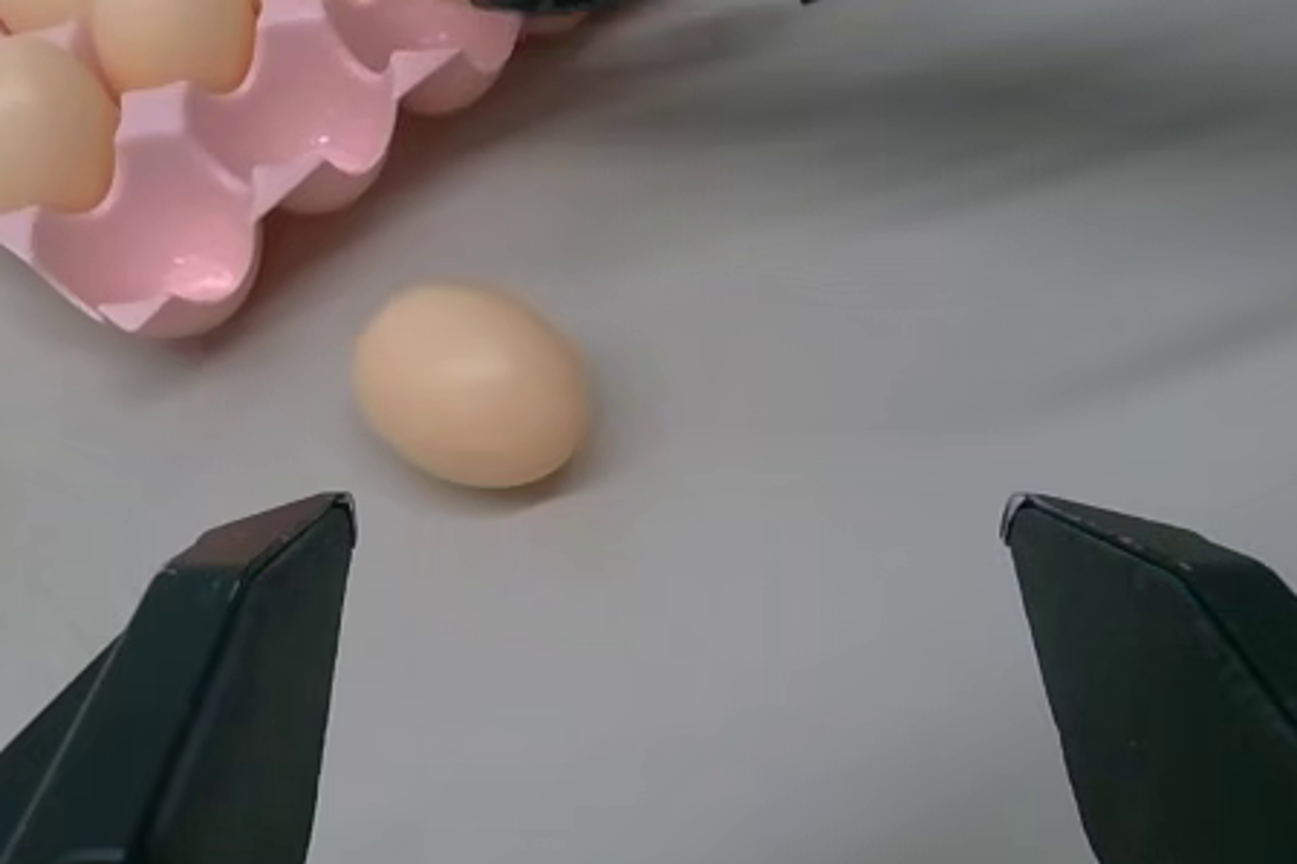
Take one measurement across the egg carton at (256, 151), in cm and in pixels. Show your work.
Actual span ~ 12.8 cm
Endpoints: (14, 250), (512, 49)
Apparent span = sqrt((512 - 14)**2 + (250 - 49)**2) = 537 px
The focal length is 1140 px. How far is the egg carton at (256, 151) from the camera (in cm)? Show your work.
Distance from the camera = focal length * actual span / apparent span = 1140 * 12.8 / 537 = 27.2 cm
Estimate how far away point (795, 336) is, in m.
0.255
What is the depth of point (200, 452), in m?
0.248
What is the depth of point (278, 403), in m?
0.254
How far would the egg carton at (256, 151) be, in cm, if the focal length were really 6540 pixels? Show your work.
Distance from the camera = focal length * actual span / apparent span = 6540 * 12.8 / 537 = 155.9 cm
